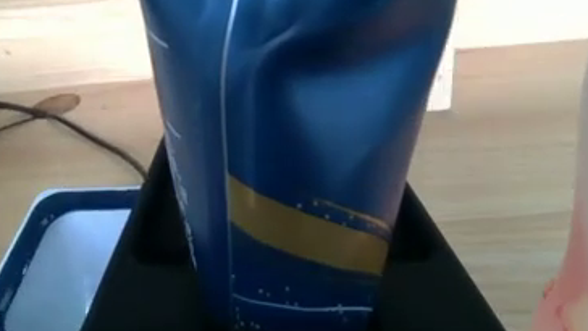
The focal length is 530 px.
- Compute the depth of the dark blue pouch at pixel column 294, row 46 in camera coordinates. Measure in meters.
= 0.048
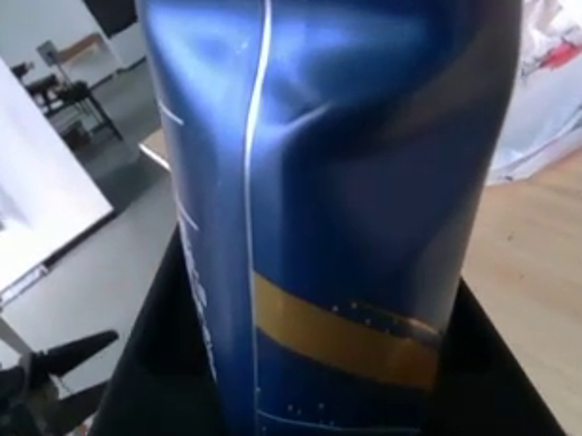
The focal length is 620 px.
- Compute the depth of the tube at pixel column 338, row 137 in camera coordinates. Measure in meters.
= 0.048
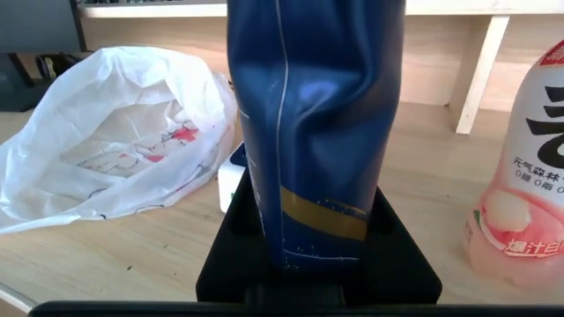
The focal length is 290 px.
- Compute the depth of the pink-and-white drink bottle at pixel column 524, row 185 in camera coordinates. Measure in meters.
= 0.181
